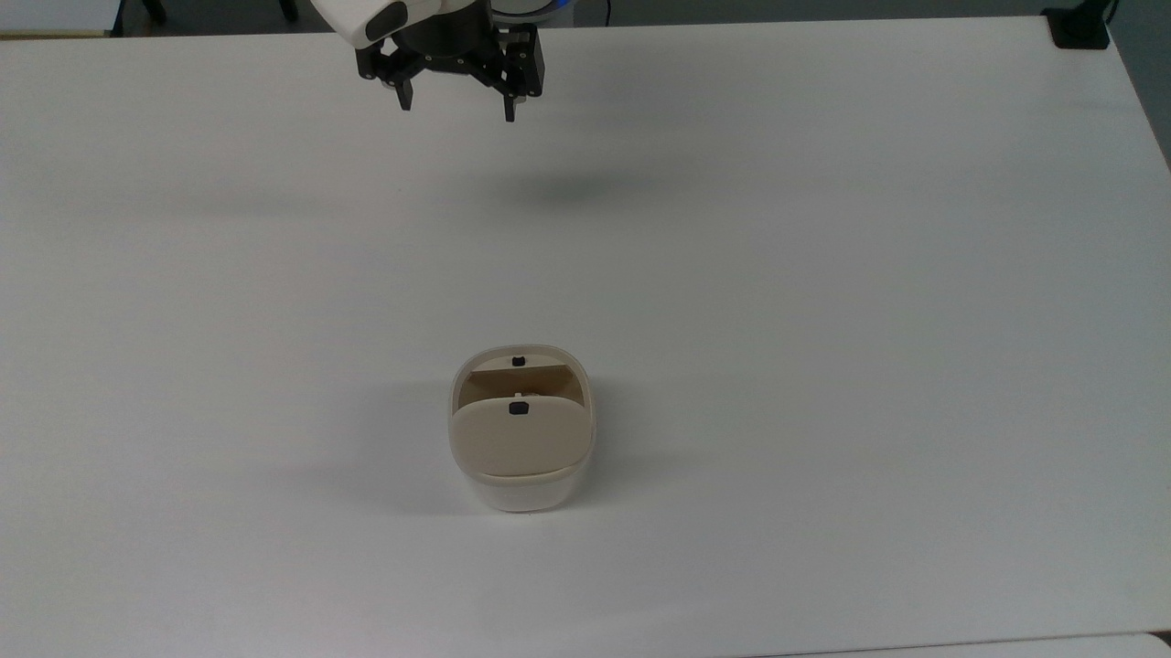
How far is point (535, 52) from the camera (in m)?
0.658
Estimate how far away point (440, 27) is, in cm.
58.3
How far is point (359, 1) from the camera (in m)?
0.524
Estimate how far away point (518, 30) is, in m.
0.639
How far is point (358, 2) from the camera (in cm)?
52.4
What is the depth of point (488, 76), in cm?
66.0
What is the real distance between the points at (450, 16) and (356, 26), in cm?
7.5
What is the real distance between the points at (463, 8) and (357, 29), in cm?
8.3
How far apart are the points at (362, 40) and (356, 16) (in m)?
0.019
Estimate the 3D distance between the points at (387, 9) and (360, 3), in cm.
1.7
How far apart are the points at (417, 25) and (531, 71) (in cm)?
10.8
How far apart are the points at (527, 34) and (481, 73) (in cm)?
5.0
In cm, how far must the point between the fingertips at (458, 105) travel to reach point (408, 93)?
4.5
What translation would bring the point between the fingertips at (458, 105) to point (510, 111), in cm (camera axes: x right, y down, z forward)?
4.8, 1.0, -1.7
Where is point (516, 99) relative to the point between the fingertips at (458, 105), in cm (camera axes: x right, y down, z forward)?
5.4, 0.2, -2.8
